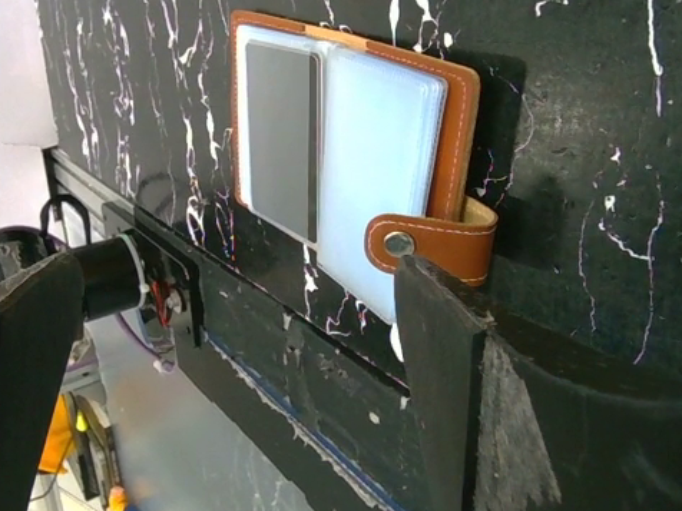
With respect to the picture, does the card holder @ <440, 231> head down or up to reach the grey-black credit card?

up

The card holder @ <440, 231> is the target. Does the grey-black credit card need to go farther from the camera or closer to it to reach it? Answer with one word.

closer

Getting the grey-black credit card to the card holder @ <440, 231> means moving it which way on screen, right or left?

right

